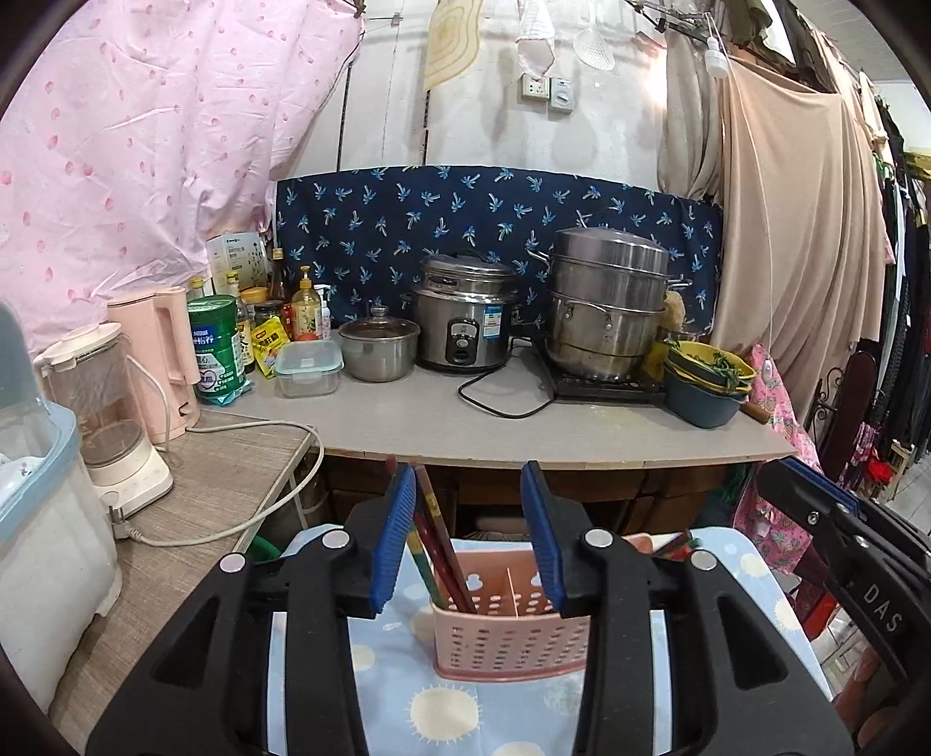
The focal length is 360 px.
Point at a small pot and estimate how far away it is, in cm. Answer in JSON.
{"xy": [379, 345], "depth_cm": 75.2}
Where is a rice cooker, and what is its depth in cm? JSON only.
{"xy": [466, 295], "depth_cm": 77.6}
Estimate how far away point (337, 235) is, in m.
0.992
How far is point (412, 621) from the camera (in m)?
0.315
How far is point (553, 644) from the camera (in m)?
0.224
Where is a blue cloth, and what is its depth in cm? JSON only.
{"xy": [363, 229], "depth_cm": 98.1}
